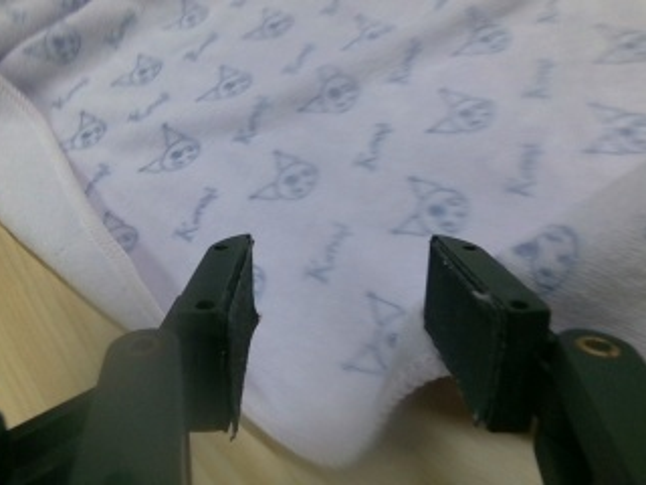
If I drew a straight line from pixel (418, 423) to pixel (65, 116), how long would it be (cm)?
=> 23.6 centimetres
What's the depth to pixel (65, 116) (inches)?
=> 9.3 inches
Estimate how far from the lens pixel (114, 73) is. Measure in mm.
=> 246 millimetres
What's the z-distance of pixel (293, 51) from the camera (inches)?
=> 9.3 inches
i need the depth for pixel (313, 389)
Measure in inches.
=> 5.3 inches
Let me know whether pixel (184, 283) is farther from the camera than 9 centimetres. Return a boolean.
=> true
